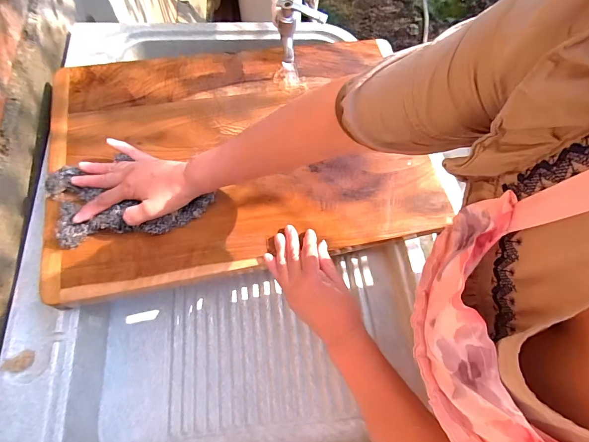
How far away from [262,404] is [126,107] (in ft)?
1.625

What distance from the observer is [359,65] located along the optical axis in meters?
0.606

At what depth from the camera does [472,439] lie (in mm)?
251

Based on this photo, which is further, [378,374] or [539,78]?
[378,374]

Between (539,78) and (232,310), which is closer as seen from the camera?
(539,78)

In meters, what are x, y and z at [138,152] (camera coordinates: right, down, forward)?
(-0.217, -0.096, 0.456)

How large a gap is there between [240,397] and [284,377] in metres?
0.069

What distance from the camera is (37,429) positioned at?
370 mm

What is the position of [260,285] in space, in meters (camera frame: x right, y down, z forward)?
(-0.054, 0.104, 0.527)

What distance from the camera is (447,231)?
306 mm

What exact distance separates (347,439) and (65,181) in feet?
1.671

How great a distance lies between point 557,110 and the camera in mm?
162

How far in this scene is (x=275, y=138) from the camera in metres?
0.344

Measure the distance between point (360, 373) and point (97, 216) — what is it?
1.220ft

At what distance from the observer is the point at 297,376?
467 millimetres

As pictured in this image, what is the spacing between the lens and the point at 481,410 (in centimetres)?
22.4

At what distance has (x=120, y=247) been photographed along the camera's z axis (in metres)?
0.430

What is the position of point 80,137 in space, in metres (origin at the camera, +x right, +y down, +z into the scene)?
(-0.320, -0.125, 0.488)

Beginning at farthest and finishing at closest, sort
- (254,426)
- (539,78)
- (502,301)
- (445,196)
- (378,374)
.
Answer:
(445,196)
(254,426)
(378,374)
(502,301)
(539,78)

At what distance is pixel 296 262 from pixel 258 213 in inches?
3.98

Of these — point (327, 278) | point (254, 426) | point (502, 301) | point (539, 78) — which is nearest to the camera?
point (539, 78)

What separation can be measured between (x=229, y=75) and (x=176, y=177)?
0.861 feet

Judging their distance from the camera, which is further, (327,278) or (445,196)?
(445,196)
